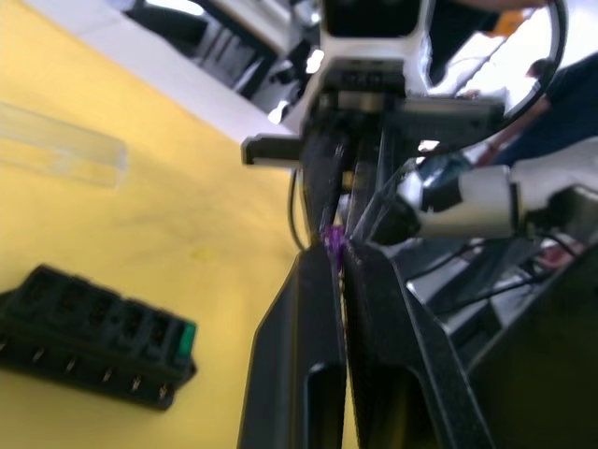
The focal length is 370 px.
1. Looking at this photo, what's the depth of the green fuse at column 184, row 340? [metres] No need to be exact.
About 0.21 metres.
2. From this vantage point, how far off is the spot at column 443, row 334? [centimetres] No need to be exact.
About 6 centimetres.
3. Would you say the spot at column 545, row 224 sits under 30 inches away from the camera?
Yep.
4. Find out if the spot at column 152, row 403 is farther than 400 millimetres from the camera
Nope.
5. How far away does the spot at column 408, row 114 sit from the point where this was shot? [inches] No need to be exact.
About 7 inches.
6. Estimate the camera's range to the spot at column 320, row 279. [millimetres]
About 72 millimetres.
